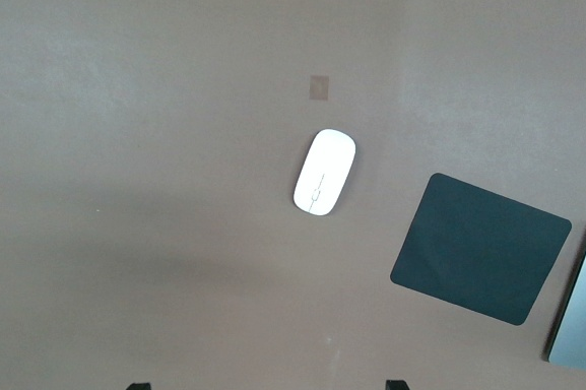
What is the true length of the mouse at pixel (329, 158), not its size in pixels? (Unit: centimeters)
11.2 centimeters
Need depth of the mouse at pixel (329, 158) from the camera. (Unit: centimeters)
51.6 centimeters
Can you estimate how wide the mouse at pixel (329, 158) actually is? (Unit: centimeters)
5.8 centimeters
